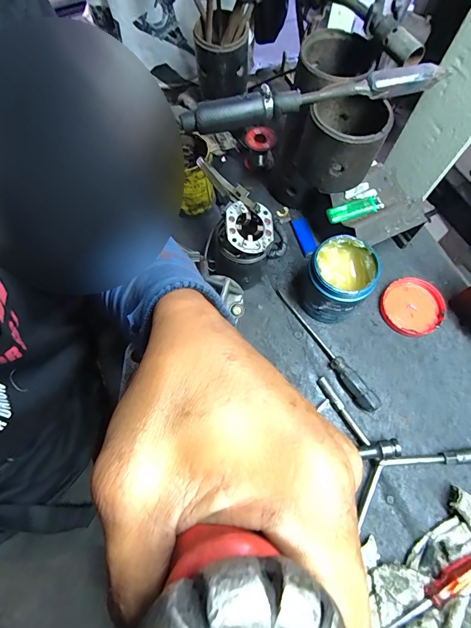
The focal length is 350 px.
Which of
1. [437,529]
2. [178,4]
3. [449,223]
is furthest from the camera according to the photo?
[449,223]

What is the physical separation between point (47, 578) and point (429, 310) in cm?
129.7

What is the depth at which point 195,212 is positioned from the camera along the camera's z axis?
588 mm

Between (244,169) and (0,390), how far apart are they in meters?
0.53

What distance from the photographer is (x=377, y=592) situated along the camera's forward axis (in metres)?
0.39

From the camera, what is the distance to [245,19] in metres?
0.50

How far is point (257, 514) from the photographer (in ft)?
0.31

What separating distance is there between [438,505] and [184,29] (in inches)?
33.37

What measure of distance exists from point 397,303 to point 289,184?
0.836ft

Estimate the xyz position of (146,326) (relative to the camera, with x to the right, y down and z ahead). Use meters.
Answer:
(-0.048, 0.007, 0.187)

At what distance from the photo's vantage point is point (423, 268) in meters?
0.56

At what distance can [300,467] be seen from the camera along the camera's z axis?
9.7 cm

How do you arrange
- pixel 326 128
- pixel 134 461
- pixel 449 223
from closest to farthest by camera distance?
1. pixel 134 461
2. pixel 326 128
3. pixel 449 223

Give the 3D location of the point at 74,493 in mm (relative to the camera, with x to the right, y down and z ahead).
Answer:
(-250, 278, 536)

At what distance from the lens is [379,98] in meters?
0.37

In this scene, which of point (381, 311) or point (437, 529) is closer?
point (437, 529)

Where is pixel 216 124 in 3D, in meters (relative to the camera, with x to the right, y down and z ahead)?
(-0.019, -0.196, 0.358)

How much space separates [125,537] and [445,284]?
59.2 cm

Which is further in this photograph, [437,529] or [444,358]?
[444,358]

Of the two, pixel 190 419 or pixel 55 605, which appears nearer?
pixel 190 419

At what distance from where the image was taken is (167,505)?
10.3cm

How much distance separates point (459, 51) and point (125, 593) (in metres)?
0.77

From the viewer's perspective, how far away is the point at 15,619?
1049 mm
